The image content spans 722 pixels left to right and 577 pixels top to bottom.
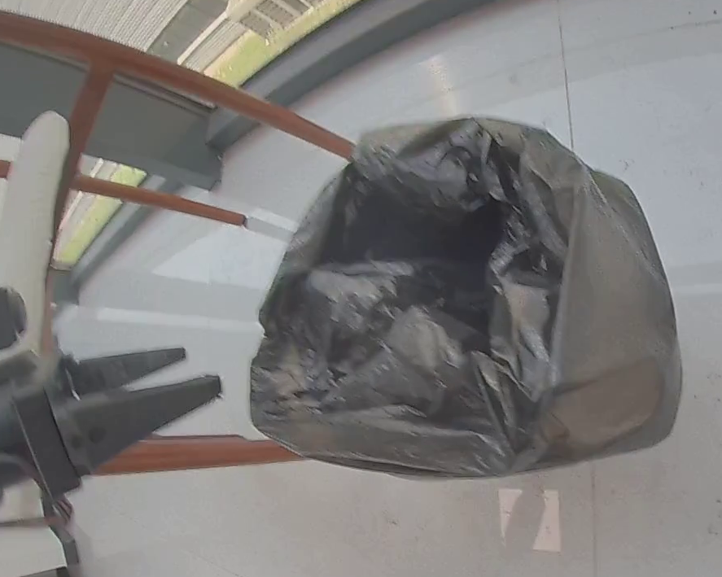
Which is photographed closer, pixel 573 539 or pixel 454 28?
pixel 573 539

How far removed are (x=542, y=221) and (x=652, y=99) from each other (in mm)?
347

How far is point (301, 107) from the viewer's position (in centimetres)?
86.0

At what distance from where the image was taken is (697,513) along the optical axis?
0.916ft

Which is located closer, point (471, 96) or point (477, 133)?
point (477, 133)

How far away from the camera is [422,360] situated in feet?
0.661

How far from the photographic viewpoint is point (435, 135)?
275mm

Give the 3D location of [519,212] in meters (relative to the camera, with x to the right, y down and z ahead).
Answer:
(0.086, -0.046, 0.231)

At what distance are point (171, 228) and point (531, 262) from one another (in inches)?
46.59

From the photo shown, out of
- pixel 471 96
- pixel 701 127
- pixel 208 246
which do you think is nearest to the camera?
pixel 701 127

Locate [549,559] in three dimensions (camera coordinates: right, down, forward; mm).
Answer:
(195, 302, 378)

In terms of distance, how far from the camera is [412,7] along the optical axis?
2.047ft

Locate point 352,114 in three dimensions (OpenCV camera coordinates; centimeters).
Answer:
(-2.5, -29.3, 74.3)

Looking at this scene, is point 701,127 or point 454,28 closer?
point 701,127

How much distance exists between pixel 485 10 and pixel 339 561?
877mm

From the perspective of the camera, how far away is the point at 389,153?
289mm

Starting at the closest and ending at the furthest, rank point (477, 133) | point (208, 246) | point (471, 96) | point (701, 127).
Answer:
point (477, 133) < point (701, 127) < point (471, 96) < point (208, 246)

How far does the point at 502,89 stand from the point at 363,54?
293mm

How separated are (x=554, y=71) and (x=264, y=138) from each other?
615 mm

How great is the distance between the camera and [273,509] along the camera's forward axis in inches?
29.06

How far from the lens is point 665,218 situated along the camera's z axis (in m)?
0.366

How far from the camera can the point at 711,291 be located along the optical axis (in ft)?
1.047

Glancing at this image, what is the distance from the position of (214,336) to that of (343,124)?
49.9cm
